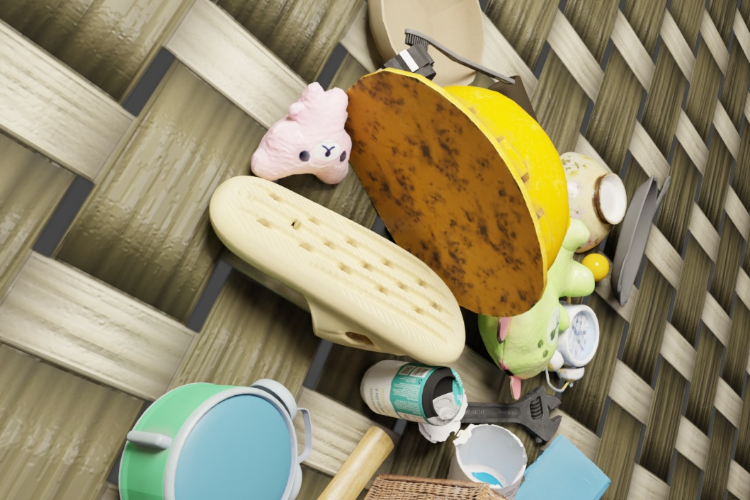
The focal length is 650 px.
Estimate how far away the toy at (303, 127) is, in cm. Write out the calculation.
Edge pixels: (317, 82), (317, 178)
Real span ≈ 8.5 cm
Span in pixels = 178 - 82 = 96 px
Distance = focal length * real span / span in pixels = 650 * 8.5 / 96 = 57.6 cm
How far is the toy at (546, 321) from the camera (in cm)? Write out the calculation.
Edge pixels: (589, 231), (483, 342)
Real span ≈ 18.3 cm
Span in pixels = sqrt((589 - 483)^2 + (342 - 231)^2) = 153 px
Distance = focal length * real span / span in pixels = 650 * 18.3 / 153 = 77.7 cm
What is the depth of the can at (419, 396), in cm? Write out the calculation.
Edge pixels: (360, 385), (465, 401)
Real span ≈ 10.3 cm
Span in pixels = sqrt((465 - 360)^2 + (401 - 385)^2) = 106 px
Distance = focal length * real span / span in pixels = 650 * 10.3 / 106 = 63.2 cm
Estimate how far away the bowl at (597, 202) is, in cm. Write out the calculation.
Edge pixels: (574, 152), (591, 249)
Real span ≈ 13.9 cm
Span in pixels = sqrt((591 - 574)^2 + (249 - 152)^2) = 98 px
Distance = focal length * real span / span in pixels = 650 * 13.9 / 98 = 92.2 cm
